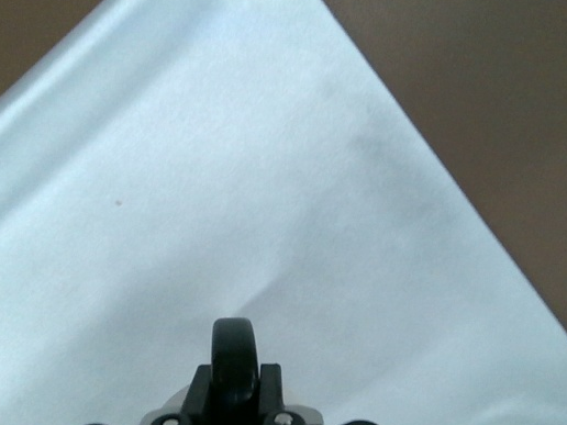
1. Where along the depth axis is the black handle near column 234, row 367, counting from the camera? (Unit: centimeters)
Roughly 14 centimeters from the viewpoint.
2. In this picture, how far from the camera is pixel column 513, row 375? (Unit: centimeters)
Somewhere near 26 centimeters.
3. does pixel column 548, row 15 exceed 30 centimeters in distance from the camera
No
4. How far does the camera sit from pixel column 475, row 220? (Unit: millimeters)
Around 237 millimeters.
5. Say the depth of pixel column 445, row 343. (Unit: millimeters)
Around 248 millimeters.
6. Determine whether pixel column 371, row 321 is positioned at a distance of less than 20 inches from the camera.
Yes
